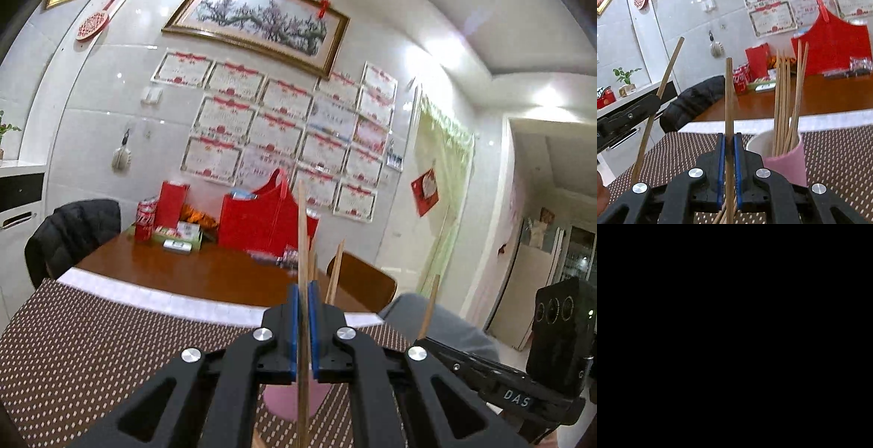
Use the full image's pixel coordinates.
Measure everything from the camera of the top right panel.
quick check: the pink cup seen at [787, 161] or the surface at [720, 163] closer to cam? the surface at [720, 163]
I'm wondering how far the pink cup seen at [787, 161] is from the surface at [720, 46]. about 114.4 cm
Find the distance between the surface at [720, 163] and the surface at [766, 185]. about 2.7 cm
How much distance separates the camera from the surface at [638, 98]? about 123.2 cm
